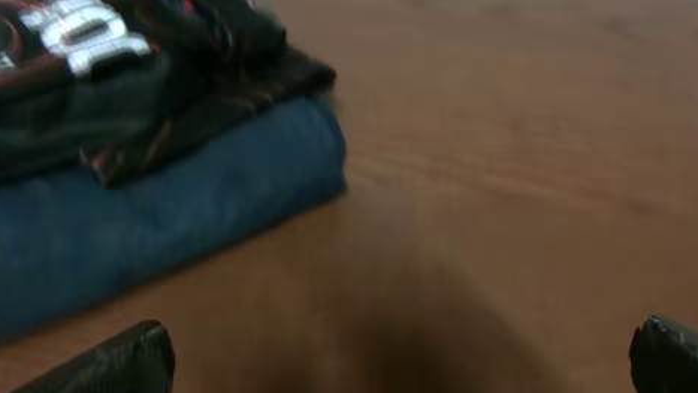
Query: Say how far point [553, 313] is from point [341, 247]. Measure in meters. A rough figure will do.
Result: Roughly 0.12 m
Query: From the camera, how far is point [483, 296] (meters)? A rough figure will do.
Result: Roughly 0.25 m
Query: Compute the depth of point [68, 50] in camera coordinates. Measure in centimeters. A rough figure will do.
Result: Roughly 21 cm
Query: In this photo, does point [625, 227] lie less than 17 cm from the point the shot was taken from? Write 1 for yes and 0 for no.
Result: 0
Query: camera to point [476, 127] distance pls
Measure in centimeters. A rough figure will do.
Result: Roughly 34 cm
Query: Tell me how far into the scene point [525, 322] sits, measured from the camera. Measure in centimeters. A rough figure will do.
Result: Roughly 24 cm
